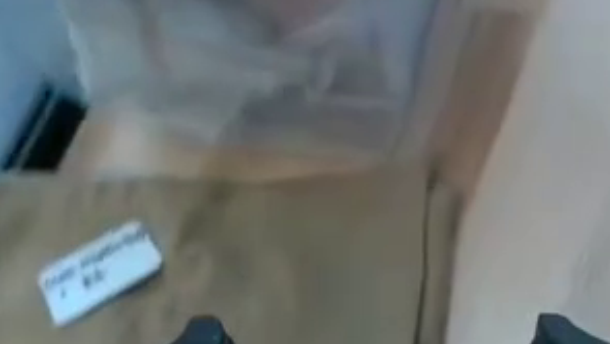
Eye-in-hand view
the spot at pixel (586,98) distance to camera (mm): 255
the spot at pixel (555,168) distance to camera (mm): 247
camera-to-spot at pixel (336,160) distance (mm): 285
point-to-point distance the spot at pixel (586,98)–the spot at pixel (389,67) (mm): 78
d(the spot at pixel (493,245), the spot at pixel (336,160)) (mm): 76
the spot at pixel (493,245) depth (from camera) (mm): 244
